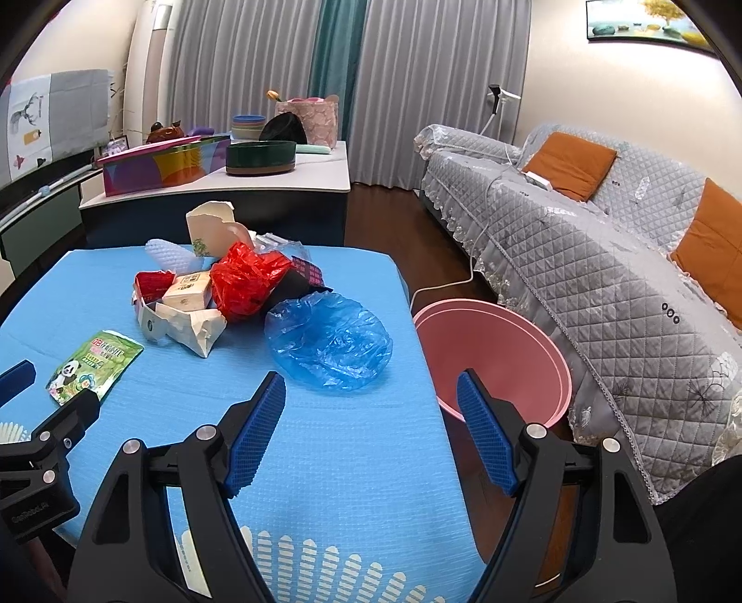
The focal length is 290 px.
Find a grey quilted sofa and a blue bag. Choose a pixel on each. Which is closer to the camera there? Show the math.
Grey quilted sofa: at (603, 260), depth ≈ 44.9 cm
Blue bag: at (329, 339), depth ≈ 25.1 cm
Comparison: 25.1 < 44.9
Answer: blue bag
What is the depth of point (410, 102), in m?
1.802
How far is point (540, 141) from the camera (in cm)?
138.8
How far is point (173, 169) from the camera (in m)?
0.380
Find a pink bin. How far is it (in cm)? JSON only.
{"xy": [492, 357], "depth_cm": 47.6}
